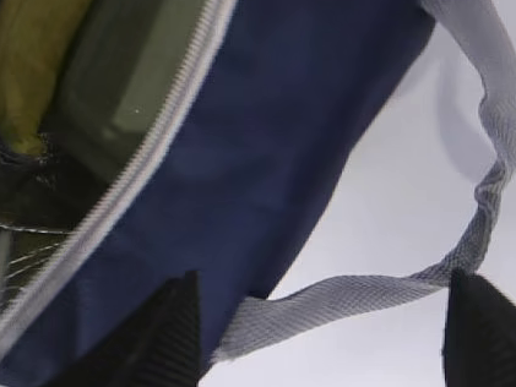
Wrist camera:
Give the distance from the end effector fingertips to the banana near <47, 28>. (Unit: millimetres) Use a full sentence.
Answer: The distance from the fingertips to the banana near <47, 28> is 221 millimetres.
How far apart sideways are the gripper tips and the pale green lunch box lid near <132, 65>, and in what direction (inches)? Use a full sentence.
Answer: Seen from the wrist camera, the pale green lunch box lid near <132, 65> is offset from the fingertips by 3.4 inches to the left.
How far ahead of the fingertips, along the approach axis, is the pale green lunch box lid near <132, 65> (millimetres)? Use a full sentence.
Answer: The forward distance from the fingertips along the gripper's axis to the pale green lunch box lid near <132, 65> is 193 millimetres.
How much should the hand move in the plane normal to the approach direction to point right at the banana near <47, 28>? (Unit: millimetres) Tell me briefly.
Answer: Go 120 millimetres to the left and 26 millimetres up.
